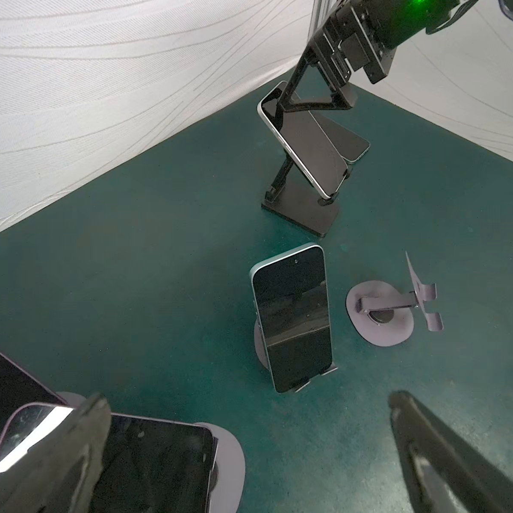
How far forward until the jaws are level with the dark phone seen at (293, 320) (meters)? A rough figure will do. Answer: 0.15 m
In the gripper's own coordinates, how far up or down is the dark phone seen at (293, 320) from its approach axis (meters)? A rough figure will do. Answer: Down: 0.09 m
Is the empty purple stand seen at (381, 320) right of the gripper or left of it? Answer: Right
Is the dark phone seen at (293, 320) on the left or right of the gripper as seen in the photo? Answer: Right
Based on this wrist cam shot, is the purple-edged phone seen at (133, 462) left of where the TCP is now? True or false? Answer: True
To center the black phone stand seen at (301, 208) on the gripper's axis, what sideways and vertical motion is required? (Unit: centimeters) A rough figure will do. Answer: Right: 9 cm, then down: 7 cm
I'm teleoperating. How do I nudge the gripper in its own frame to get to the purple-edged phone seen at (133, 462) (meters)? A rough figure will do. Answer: Left: 0.08 m, then down: 0.13 m, then forward: 0.06 m
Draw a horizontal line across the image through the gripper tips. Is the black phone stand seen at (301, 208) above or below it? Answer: Above
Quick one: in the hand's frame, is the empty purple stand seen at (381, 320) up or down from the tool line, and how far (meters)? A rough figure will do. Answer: Down: 0.16 m
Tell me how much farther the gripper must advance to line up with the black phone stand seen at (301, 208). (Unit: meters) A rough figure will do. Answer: 0.38 m
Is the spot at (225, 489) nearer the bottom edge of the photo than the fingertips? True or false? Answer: True
